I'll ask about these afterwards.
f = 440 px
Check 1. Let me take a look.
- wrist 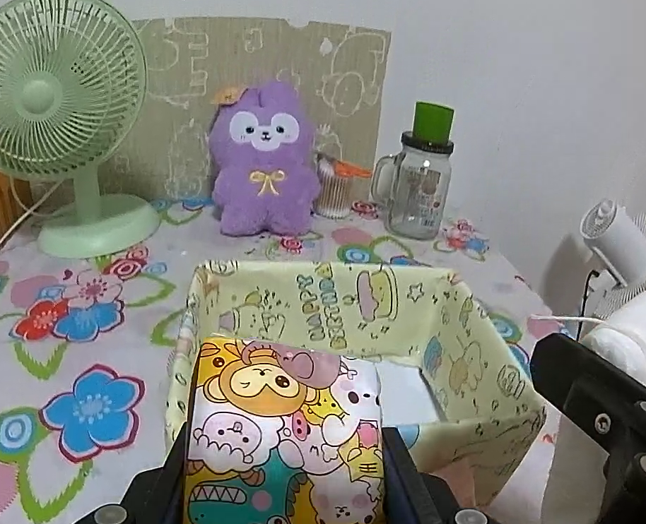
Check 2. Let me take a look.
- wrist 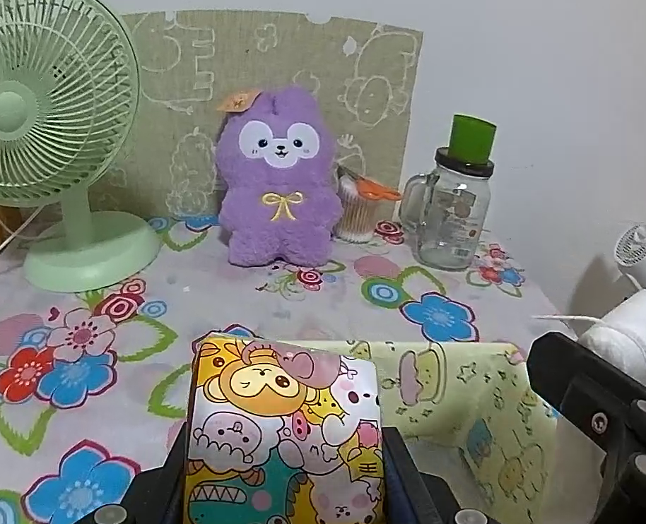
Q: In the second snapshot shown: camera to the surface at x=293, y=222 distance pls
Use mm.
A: 470 mm
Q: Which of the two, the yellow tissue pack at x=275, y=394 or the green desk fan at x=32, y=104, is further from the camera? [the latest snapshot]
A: The green desk fan
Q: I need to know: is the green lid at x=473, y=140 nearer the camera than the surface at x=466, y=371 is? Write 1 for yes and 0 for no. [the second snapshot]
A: 0
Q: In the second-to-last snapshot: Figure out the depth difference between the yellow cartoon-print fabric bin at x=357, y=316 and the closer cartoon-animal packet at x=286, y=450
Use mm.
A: 233 mm
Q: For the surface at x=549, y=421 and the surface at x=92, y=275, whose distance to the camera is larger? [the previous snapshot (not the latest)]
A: The surface at x=92, y=275
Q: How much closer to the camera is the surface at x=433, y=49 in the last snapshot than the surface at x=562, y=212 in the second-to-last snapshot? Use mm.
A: 274 mm
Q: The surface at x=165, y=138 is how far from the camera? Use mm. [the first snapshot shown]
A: 606 mm
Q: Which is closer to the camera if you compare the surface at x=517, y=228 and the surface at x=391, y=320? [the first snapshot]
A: The surface at x=391, y=320
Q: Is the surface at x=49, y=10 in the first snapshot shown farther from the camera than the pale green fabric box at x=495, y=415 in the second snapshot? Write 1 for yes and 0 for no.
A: 1
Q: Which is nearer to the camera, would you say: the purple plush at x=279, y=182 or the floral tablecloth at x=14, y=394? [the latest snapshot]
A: The floral tablecloth
